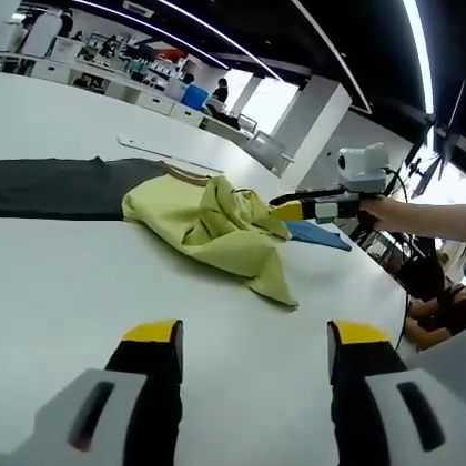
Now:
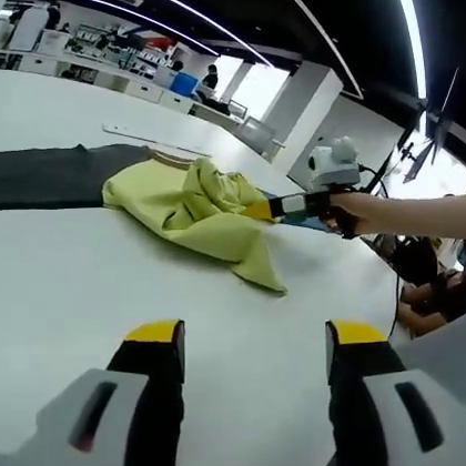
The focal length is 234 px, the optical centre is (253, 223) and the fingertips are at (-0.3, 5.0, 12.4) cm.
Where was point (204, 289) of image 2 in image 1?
[222, 302]
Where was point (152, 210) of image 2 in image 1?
[172, 225]
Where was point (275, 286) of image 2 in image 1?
[288, 301]
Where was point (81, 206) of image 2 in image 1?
[100, 219]
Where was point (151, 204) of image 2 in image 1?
[171, 220]
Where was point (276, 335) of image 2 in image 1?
[289, 346]
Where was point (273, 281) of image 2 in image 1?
[287, 296]
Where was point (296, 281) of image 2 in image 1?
[308, 295]
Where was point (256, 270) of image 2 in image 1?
[271, 285]
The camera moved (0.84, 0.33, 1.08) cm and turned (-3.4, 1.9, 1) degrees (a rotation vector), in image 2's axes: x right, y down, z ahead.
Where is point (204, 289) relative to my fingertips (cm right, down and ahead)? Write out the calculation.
Same point in image 1: (222, 302)
Lens distortion: small
With the camera's turn undone = (222, 302) rotated by (3.4, -1.9, -1) degrees = (216, 288)
Shift in x = 216 - 204 = 12 px
Pixels from centre = 216 - 253 = -37 px
Depth = (focal length × move right - pixels from centre × move ahead) / shift = (234 × 0.84 - (-37) × 1.08) / 12 = (196.56 - (-39.96)) / 12 = 236.52 / 12 = 19.7 cm
Right of the camera ≈ -4.3 cm
Down from the camera ≈ 5.8 cm
From the fingertips = (right, down, depth) - fingertips = (-4.3, 5.8, 19.7) - (-0.3, 5.0, 12.4) = (-4.0, 0.8, 7.3) cm
Is that point where the fingertips would close? no
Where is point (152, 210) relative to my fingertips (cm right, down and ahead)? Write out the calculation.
Same point in image 1: (172, 225)
Lens distortion: too large to triangulate
Depth by eye ≈ 23.2 cm
Right of the camera ≈ -10.7 cm
Down from the camera ≈ -1.4 cm
From the fingertips = (right, down, depth) - fingertips = (-10.7, -1.4, 23.2) - (-0.3, 5.0, 12.4) = (-10.4, -6.4, 10.8) cm
Is that point where the fingertips would close? no
